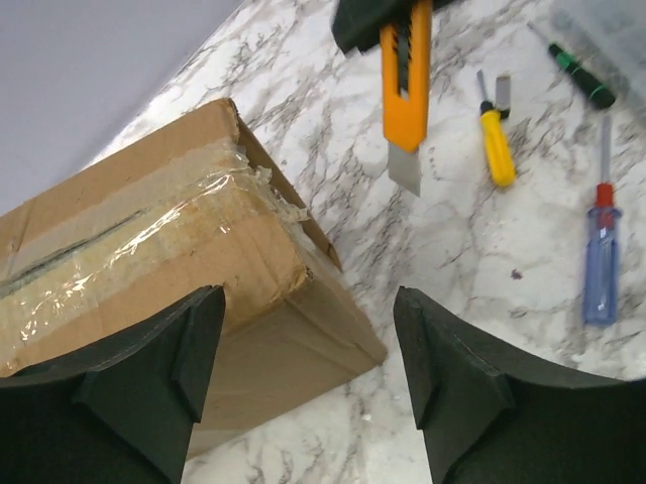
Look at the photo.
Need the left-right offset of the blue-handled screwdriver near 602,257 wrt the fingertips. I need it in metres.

0.221 right

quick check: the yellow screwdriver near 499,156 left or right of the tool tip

right

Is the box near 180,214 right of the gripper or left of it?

left

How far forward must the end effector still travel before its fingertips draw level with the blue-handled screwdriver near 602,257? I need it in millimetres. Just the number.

107

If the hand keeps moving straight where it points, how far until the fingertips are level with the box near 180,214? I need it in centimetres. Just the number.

4.2

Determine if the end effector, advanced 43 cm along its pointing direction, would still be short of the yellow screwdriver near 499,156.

No

